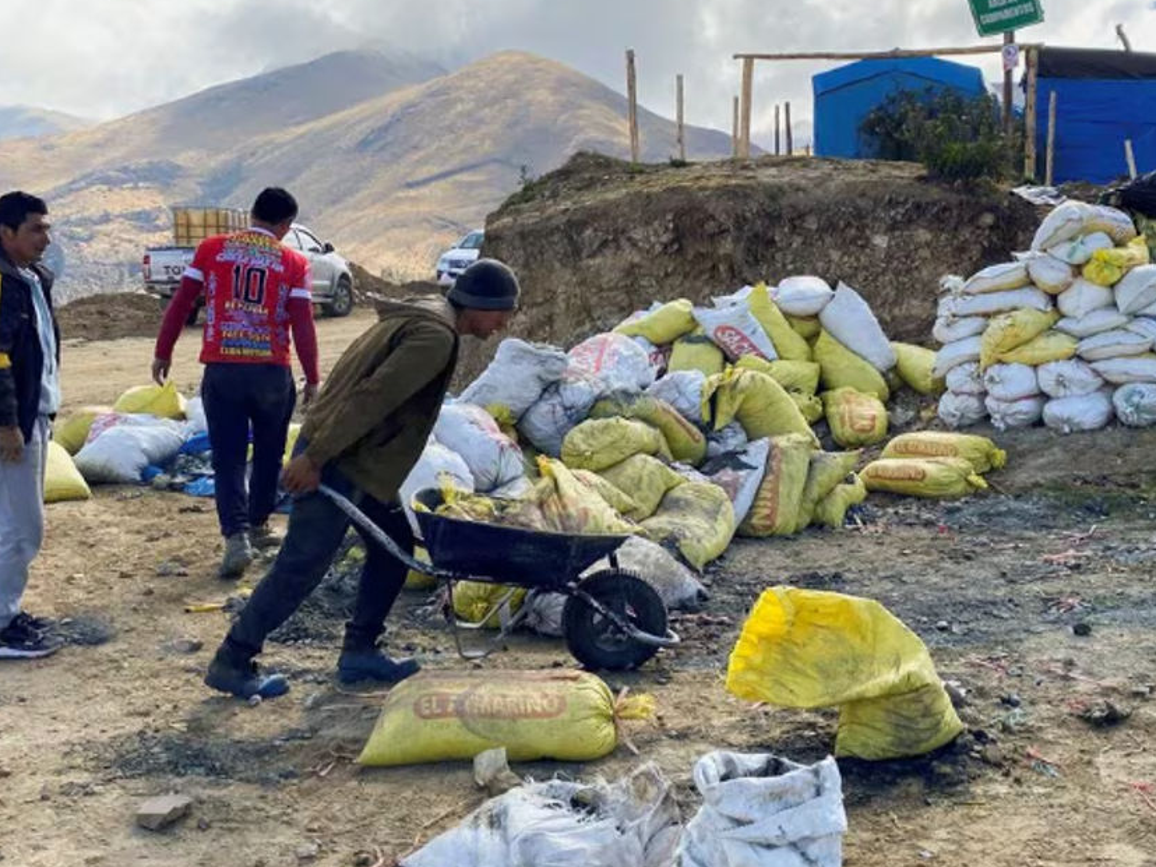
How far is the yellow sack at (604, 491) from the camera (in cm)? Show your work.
Edges: (578, 468), (634, 516)
Real size ≈ 33.2 cm
Size in the image = √((634 - 578)² + (516 - 468)²) = 74 px
Focal length ≈ 1300 px
Distance from the camera = focal length × real size / size in the image = 1300 × 33.2 / 74 = 583.2 cm
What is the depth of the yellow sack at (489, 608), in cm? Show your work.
Edges: (451, 601), (528, 602)
Real size ≈ 29.0 cm
Size in the image = √((528 - 451)² + (602 - 601)²) = 77 px
Distance from the camera = focal length × real size / size in the image = 1300 × 29.0 / 77 = 489.6 cm
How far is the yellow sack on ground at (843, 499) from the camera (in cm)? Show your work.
Edges: (859, 476), (817, 526)
Real size ≈ 33.2 cm
Size in the image = √((859 - 817)² + (526 - 476)²) = 65 px
Distance from the camera = focal length × real size / size in the image = 1300 × 33.2 / 65 = 664.0 cm
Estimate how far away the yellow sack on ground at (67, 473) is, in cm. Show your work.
Edges: (53, 440), (53, 503)
Real size ≈ 32.9 cm
Size in the image = 503 - 440 = 63 px
Distance from the camera = focal length × real size / size in the image = 1300 × 32.9 / 63 = 678.9 cm
